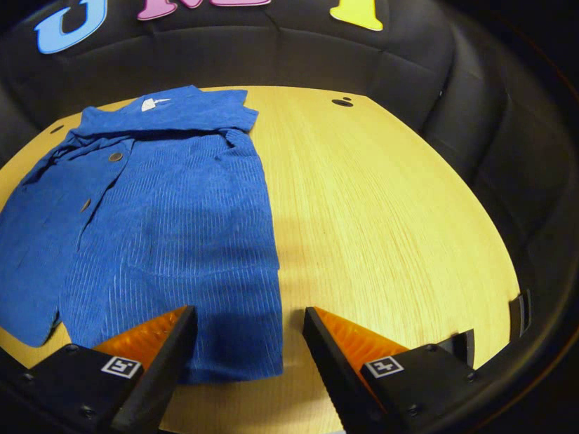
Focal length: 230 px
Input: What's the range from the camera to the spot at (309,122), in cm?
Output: The spot at (309,122) sits about 38.4cm away.
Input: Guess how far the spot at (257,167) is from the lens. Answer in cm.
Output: 24.8cm, roughly.
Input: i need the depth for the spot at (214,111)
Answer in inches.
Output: About 15.2in.
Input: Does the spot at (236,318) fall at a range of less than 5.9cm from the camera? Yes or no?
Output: No
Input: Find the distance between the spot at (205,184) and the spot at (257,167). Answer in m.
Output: approx 0.062m
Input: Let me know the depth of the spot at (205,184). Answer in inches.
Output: Somewhere near 8.7in.
